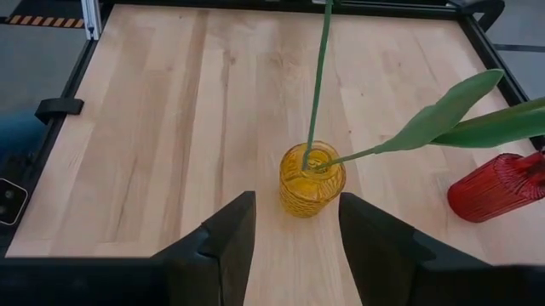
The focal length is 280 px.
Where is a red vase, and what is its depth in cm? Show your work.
Location: (504, 185)
Endpoints: (489, 161), (508, 211)
Span in pixels = √((508 - 489)² + (211 - 161)²) = 53 px
Real span ≈ 6.2 cm
Depth = focal length · real span / span in pixels = 280 · 6.2 / 53 = 32.8 cm
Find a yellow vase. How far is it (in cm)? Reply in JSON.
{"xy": [311, 187], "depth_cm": 27.4}
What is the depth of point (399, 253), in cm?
6.4
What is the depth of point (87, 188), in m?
0.347
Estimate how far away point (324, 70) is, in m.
0.488
